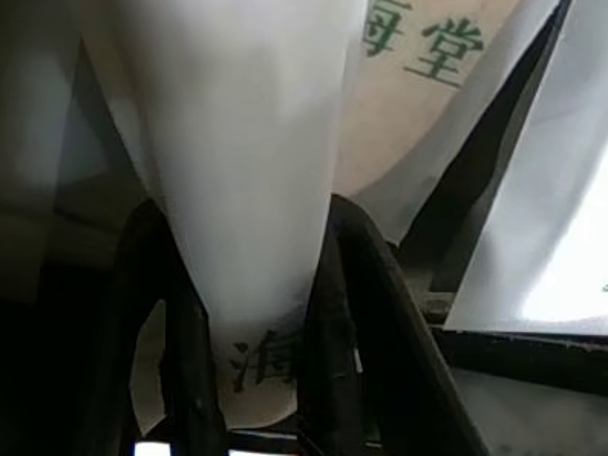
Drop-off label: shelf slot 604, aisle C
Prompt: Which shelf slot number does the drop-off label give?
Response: The label gives shelf slot 604.

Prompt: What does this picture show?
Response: A close-up of two black gripper fingers around a pale white packet with dark Chinese lettering near its lower end, with more pale packaging behind it, some with green Chinese characters.

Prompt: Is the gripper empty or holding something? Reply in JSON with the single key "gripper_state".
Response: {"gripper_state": "holding something"}

Prompt: What depth does the camera see the spot at pixel 320,112 at? Reply in plain English.
Response: From the lens, the spot at pixel 320,112 is about 100 millimeters away.

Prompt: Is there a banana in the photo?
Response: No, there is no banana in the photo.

Prompt: What's the range from the camera to the long thin packet at 225,9? Reply in plain English.
Response: The camera sees the long thin packet at 225,9 at a depth of 89 millimeters.

